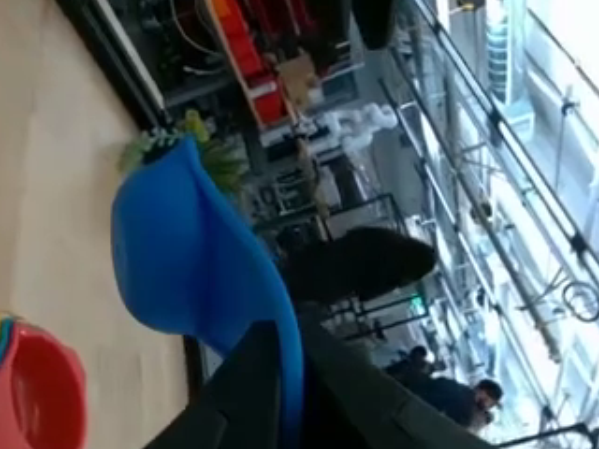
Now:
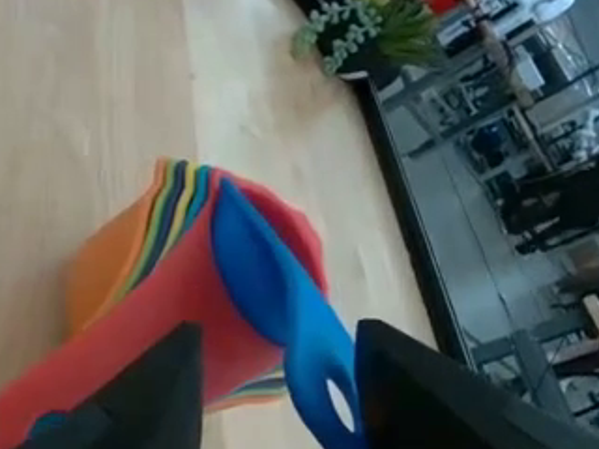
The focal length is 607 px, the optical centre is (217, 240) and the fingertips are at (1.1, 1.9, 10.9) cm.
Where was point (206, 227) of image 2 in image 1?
[8, 377]
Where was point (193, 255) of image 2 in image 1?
out of view
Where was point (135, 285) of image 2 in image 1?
out of view
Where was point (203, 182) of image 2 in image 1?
[6, 331]
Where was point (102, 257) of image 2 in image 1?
out of view
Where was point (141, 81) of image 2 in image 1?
out of view
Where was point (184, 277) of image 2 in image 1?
out of view
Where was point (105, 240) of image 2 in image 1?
out of view
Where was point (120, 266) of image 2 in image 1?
out of view
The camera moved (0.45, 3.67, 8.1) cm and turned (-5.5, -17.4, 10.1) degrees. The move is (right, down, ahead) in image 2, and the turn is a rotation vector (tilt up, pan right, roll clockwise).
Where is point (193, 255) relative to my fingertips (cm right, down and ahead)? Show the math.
In image 1: out of view, so can't triangulate
Depth by eye: about 15.9 cm
Right of the camera = (x - centre x) * depth / focal length = (193 - 217) * 15.9 / 607 = -0.6 cm
Down from the camera = (y - centre y) * depth / focal length = (255 - 240) * 15.9 / 607 = 0.4 cm
Offset = (right, down, depth) - fingertips = (-0.6, 0.4, 15.9) - (1.1, 1.9, 10.9) = (-1.7, -1.5, 5.0) cm
Between the fingers? no
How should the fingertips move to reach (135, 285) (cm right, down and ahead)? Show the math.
In image 1: out of view, so can't triangulate
Depth by eye: about 16.6 cm
Right of the camera = (x - centre x) * depth / focal length = (135 - 217) * 16.6 / 607 = -2.2 cm
Down from the camera = (y - centre y) * depth / focal length = (285 - 240) * 16.6 / 607 = 1.2 cm
Offset = (right, down, depth) - fingertips = (-2.2, 1.2, 16.6) - (1.1, 1.9, 10.9) = (-3.3, -0.7, 5.7) cm
Between the fingers? no
